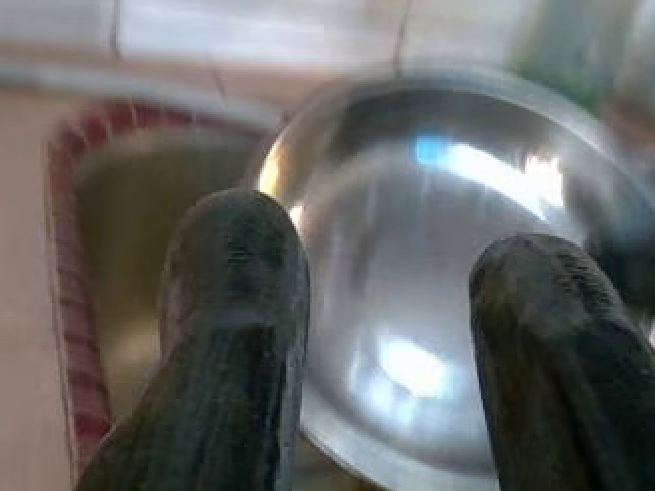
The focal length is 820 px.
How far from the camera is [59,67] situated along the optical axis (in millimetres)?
429

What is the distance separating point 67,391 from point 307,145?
0.110 meters

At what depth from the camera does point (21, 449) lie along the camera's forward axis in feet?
0.735

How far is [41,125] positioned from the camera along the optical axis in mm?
387

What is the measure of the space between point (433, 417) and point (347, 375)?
0.091ft

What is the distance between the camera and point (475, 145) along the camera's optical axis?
0.968 feet

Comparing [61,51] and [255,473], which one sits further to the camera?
[61,51]

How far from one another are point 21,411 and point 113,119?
21.3cm

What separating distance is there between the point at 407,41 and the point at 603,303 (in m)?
0.496

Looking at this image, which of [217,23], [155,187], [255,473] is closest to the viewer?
[255,473]

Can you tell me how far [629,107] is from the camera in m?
0.606

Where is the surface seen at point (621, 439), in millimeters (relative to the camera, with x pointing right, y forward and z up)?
(23, 63, -15)

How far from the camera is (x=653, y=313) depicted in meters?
0.255

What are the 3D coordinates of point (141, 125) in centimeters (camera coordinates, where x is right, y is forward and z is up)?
(-9.7, 42.2, 6.3)

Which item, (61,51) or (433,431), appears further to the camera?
(61,51)

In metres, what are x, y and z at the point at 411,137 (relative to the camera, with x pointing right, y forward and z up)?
(0.030, 0.292, 0.039)

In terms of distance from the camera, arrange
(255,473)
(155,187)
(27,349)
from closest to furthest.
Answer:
(255,473) < (27,349) < (155,187)

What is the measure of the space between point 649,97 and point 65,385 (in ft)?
1.608

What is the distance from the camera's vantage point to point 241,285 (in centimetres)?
8.4

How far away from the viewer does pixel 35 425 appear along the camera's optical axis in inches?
9.13

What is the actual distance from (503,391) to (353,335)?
165 mm

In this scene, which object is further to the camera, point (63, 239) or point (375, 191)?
point (63, 239)

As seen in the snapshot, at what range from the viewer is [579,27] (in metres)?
0.531
